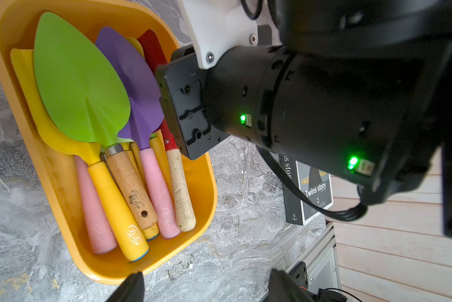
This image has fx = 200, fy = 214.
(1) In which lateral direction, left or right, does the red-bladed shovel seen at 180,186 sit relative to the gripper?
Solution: Left
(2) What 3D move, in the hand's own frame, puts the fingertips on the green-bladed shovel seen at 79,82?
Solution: 109 mm to the left, 73 mm up, 119 mm forward
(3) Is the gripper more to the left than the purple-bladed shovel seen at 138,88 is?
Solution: No
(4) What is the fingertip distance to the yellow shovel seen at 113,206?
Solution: 134 mm
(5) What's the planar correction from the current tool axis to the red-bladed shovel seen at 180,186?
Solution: 30 mm to the left, 32 mm down
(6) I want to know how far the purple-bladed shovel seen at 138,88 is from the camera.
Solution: 200 mm
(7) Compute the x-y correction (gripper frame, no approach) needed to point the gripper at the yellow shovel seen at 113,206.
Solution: 91 mm to the left, 31 mm down
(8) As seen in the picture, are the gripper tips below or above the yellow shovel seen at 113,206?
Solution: Below
